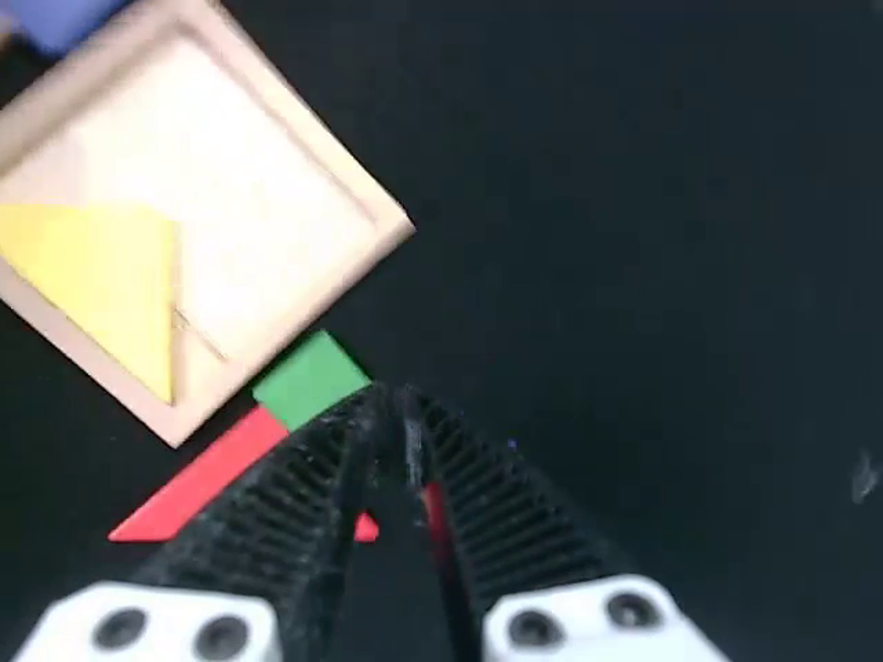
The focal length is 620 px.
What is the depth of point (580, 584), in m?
0.082
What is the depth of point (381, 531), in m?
0.250
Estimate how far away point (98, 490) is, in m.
0.221
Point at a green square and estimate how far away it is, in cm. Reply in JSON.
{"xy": [312, 378], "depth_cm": 23.7}
